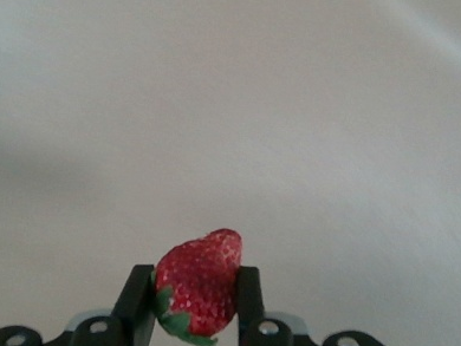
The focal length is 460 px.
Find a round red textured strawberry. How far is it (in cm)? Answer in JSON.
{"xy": [194, 276], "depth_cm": 14.5}
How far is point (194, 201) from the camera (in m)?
0.329
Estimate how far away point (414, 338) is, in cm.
35.9
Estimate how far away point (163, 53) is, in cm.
32.4
